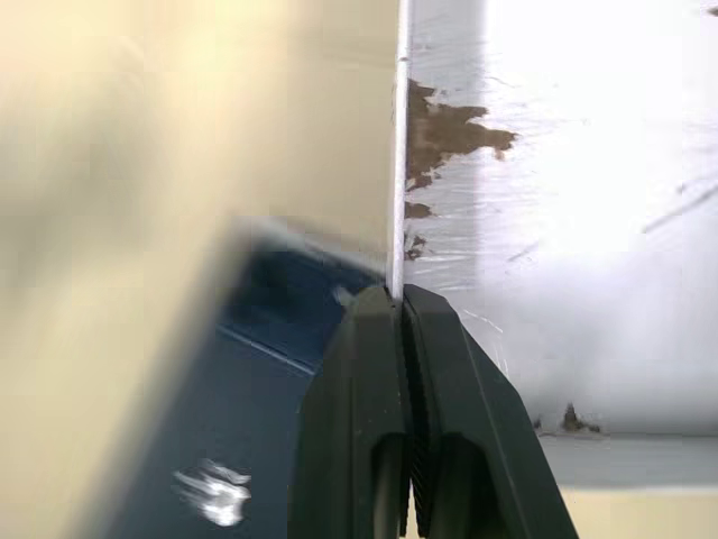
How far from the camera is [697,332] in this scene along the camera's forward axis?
116mm

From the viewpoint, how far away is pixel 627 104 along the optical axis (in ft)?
0.416

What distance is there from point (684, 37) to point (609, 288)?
3.27 inches

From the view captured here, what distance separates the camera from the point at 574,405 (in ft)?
0.379

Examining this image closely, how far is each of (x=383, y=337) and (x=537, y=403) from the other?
0.219ft

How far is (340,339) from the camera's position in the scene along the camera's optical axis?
0.075 metres

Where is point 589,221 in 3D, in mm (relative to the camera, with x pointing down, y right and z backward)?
(-13, 64, -120)

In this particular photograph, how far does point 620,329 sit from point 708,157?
57mm

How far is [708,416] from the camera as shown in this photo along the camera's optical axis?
0.371ft

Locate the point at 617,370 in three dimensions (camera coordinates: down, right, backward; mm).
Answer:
(26, 69, -114)

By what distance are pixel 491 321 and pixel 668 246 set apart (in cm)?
5.4

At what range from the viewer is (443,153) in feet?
0.408

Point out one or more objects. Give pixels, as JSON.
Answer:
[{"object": "phone", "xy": [246, 382]}]

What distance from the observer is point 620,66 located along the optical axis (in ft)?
0.422

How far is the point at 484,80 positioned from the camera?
0.417 ft
